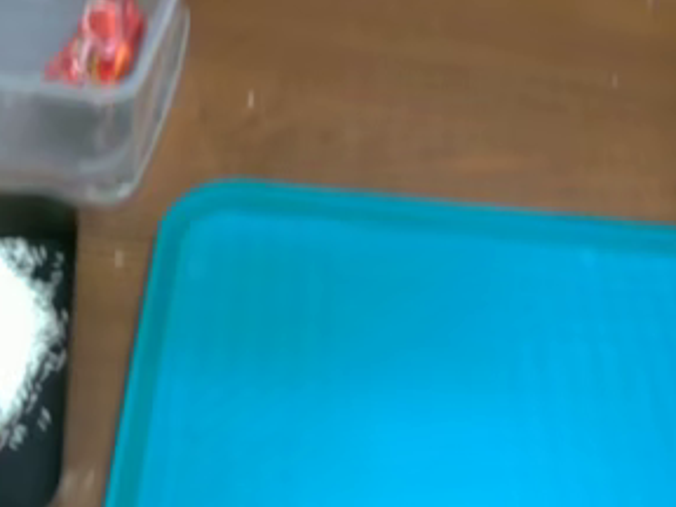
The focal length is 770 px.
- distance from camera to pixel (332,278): 48.2 cm
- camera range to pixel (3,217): 44.6 cm
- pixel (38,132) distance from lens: 43.8 cm
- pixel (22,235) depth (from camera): 45.8 cm
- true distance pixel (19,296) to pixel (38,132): 9.5 cm
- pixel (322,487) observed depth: 41.8 cm
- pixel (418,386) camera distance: 45.5 cm
